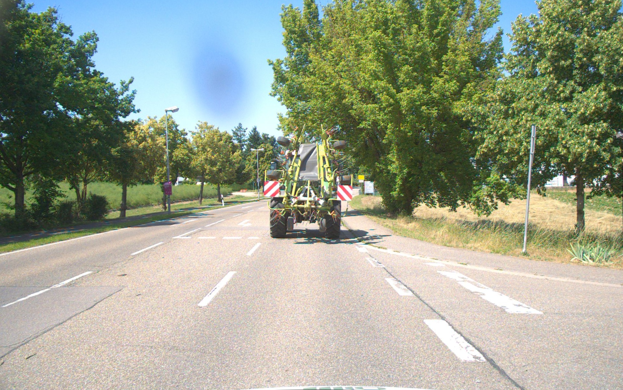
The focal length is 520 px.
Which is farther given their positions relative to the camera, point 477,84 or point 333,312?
point 477,84

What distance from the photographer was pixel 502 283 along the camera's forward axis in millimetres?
9249

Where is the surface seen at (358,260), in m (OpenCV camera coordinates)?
(0.91, 1.42, 11.29)

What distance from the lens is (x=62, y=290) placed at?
8.00 meters

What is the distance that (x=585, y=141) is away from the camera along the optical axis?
1593 cm

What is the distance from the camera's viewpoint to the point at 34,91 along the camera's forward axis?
20.8 metres

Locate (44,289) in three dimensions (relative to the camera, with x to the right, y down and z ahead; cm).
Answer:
(-421, 143, 810)

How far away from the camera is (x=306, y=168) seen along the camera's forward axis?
47.7ft

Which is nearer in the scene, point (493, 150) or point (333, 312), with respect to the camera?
point (333, 312)

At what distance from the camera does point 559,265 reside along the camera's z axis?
37.7 ft

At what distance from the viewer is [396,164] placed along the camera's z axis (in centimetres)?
2602

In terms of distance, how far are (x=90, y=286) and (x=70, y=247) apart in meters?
6.03

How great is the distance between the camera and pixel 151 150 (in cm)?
3775

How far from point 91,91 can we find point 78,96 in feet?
4.85

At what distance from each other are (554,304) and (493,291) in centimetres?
108

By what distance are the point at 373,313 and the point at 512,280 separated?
168 inches

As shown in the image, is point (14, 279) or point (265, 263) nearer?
point (14, 279)

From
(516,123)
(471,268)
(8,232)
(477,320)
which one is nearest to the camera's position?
(477,320)

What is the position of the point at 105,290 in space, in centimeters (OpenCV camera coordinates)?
(-319, 142, 792)

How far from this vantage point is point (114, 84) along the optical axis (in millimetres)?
25791

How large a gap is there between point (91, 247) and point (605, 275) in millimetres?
12233

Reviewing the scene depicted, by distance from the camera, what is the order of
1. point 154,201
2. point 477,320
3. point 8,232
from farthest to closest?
point 154,201, point 8,232, point 477,320

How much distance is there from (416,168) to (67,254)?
1796 cm
